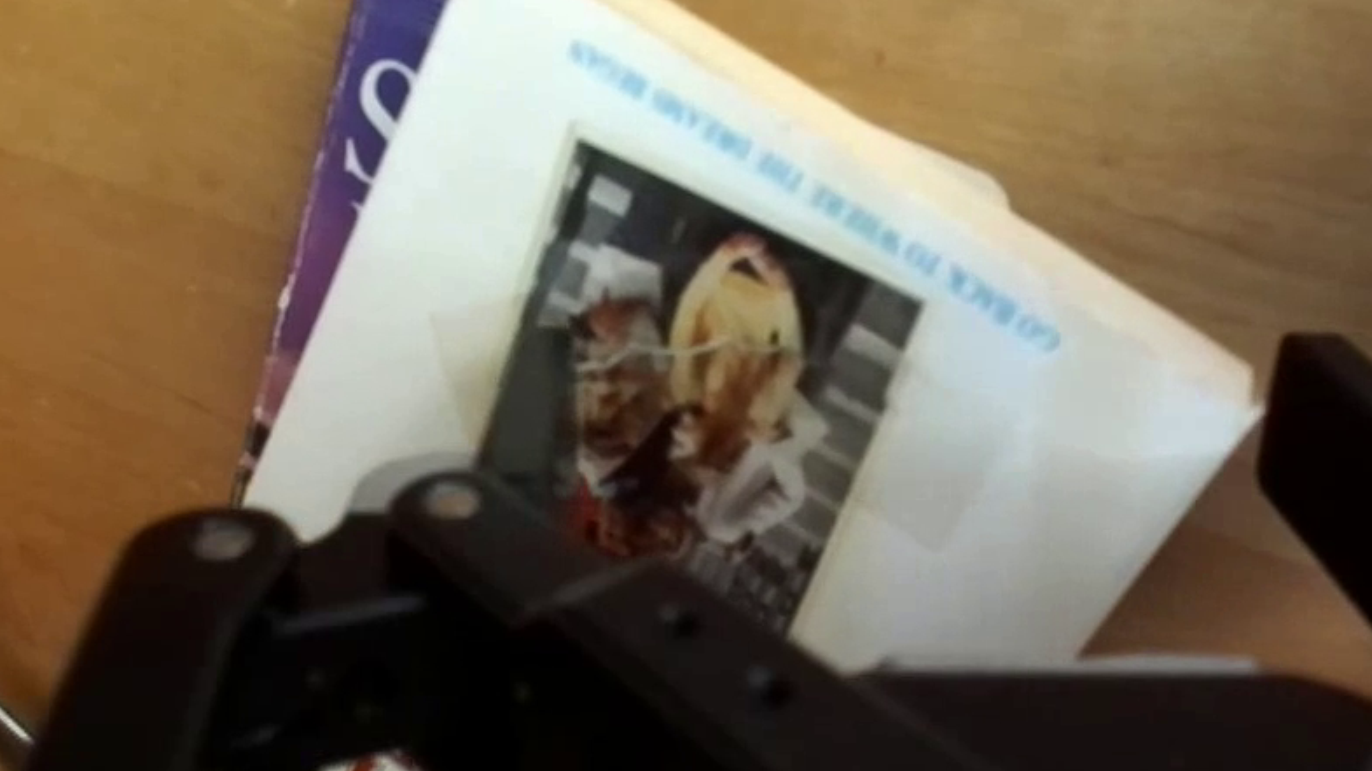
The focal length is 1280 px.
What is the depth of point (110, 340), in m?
0.27
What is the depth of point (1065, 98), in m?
0.18
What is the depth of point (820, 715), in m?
0.08
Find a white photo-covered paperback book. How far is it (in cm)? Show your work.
Pixel: (684, 306)
Edges: (364, 209), (1161, 541)
Apparent span = √((1161 - 364)² + (541 - 209)²) = 863 px
Actual span ≈ 10.7 cm
Distance = focal length · actual span / apparent span = 1280 · 10.7 / 863 = 15.9 cm
